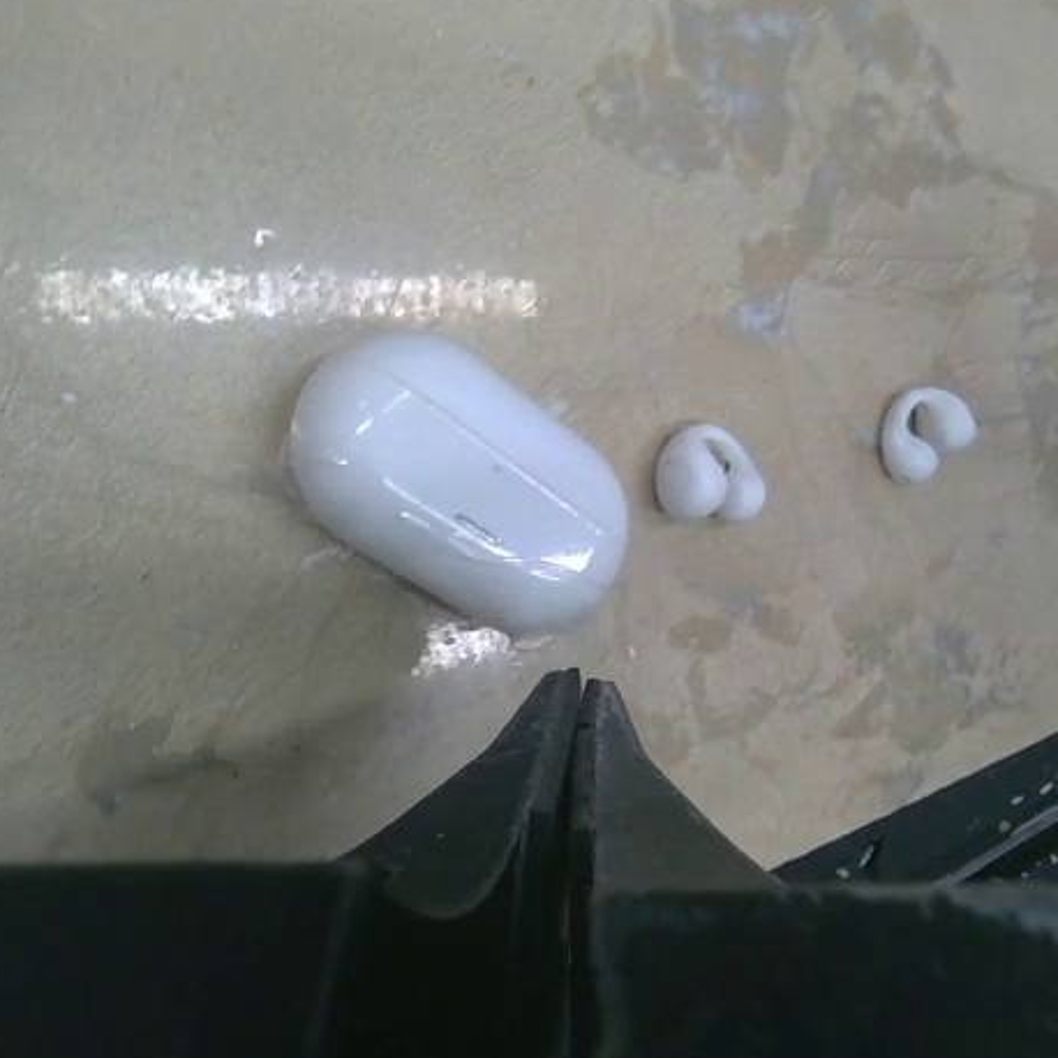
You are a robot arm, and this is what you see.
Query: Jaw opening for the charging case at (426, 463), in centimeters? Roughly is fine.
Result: roughly 4 cm
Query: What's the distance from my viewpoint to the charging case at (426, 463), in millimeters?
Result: It's about 148 mm away.
